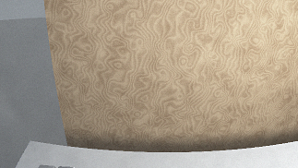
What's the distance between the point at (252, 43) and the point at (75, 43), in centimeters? About 54.4 centimeters.
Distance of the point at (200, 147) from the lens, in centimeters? About 83.3 centimeters.
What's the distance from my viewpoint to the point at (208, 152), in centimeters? About 48.5 centimeters.
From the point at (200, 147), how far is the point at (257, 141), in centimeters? About 26.9 centimeters.
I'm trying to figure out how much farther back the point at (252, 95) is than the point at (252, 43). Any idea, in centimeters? About 9.9 centimeters.
